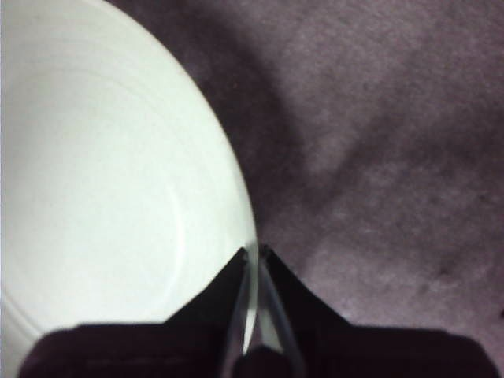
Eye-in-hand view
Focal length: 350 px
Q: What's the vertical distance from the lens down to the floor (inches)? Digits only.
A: 5.2
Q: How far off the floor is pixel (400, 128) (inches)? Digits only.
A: 0.0
